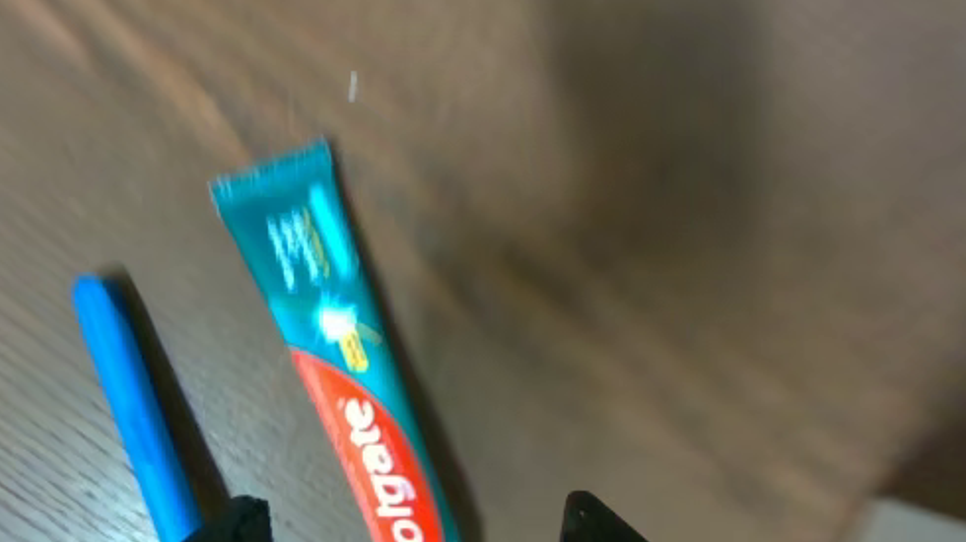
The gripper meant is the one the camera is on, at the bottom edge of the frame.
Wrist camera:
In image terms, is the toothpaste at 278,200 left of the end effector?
yes

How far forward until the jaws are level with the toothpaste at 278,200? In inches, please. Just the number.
3.9

